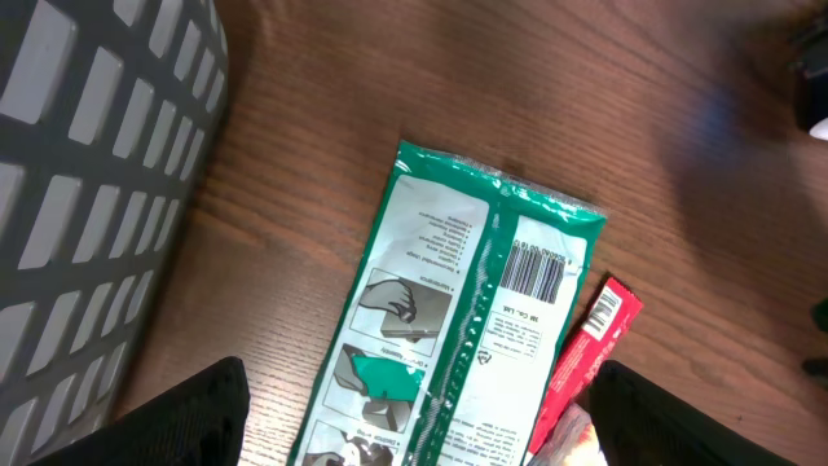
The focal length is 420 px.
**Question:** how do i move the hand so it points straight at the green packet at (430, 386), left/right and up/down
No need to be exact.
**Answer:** Right 0.01 m, down 0.12 m.

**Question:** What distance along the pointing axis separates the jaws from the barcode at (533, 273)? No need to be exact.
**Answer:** Around 0.15 m.

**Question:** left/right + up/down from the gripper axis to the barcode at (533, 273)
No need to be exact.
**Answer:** Right 0.07 m, down 0.06 m.

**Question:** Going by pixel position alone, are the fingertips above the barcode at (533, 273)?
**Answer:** No.

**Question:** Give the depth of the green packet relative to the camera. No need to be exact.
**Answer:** Around 0.25 m.

